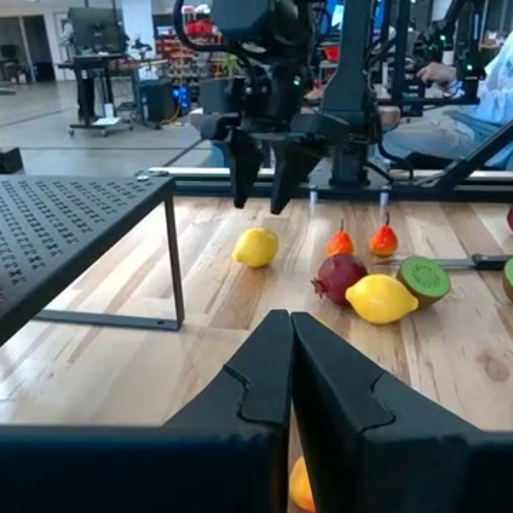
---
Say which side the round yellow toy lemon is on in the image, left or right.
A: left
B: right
B
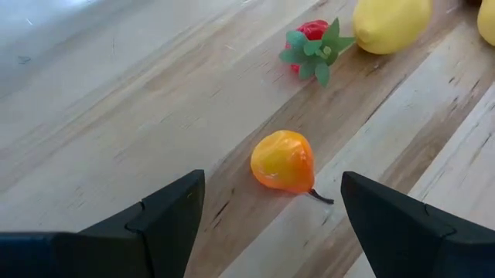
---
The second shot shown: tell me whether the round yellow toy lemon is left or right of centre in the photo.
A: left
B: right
B
